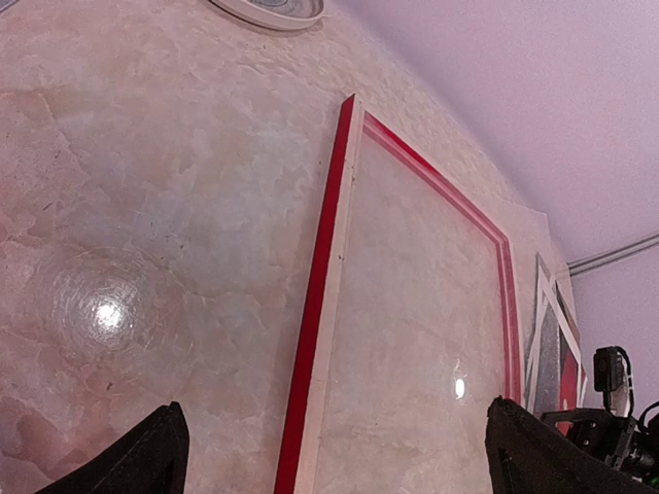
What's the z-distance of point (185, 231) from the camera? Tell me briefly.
Roughly 8.1 inches.

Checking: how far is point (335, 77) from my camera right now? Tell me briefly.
Its depth is about 14.6 inches.

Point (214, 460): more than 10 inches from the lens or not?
no

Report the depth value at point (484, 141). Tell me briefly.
Its depth is about 24.8 inches.

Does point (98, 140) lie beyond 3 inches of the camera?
yes

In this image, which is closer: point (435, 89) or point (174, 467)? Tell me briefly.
Point (174, 467) is in front.

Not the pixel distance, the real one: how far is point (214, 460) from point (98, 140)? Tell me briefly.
I'd say 7.8 inches.

